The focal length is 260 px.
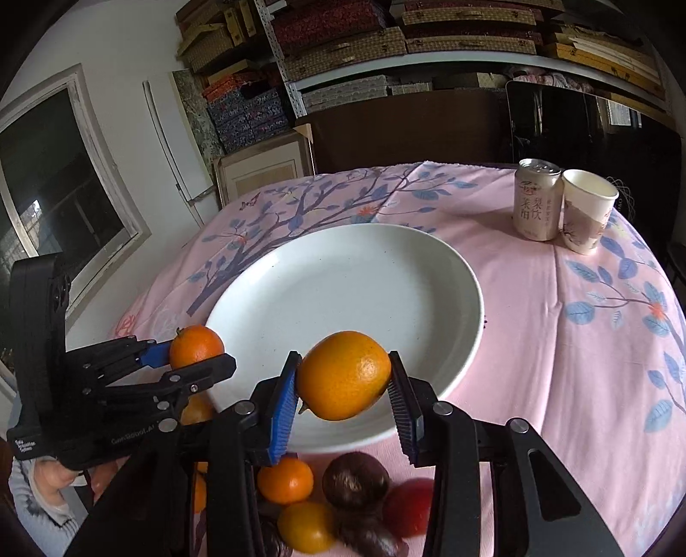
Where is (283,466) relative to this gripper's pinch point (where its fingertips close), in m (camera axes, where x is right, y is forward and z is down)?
(-0.040, 0.006, 0.072)

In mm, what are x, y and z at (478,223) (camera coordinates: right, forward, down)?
(176, 309, -90)

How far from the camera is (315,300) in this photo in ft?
0.91

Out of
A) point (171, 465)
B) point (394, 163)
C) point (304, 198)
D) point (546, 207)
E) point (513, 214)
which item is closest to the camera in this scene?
point (171, 465)

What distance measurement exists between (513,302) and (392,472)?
0.588 feet

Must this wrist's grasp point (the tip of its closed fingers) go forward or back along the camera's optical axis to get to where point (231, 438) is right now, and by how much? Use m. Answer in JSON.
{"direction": "back", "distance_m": 0.069}

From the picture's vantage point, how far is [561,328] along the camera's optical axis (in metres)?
0.17

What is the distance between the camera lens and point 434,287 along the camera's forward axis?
239mm

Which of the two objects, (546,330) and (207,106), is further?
(207,106)

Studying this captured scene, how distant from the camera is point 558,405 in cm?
13.1

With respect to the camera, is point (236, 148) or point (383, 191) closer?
point (383, 191)

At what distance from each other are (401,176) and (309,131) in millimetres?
817

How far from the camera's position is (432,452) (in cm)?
6.4

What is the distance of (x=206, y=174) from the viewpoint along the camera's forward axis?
130.6 centimetres

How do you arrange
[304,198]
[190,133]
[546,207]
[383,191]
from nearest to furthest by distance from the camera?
[546,207], [383,191], [304,198], [190,133]

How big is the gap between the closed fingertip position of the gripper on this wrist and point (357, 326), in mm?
108

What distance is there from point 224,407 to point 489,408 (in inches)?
7.60

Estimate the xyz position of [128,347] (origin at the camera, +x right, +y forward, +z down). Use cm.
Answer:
(-17.0, 15.2, 4.4)

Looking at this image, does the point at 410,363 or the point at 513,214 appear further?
the point at 513,214

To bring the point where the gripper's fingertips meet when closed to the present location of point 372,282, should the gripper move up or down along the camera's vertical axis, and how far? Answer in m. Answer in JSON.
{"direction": "up", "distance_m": 0.047}

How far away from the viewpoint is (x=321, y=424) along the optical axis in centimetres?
17.2

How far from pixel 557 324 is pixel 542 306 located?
0.081 feet

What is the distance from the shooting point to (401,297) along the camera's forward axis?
0.25 m

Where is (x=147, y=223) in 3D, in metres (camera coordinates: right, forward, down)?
(-1.016, 1.048, -0.355)

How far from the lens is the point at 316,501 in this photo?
137 millimetres

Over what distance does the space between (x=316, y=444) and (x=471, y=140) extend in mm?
1104

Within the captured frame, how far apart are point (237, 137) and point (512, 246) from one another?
155.3cm
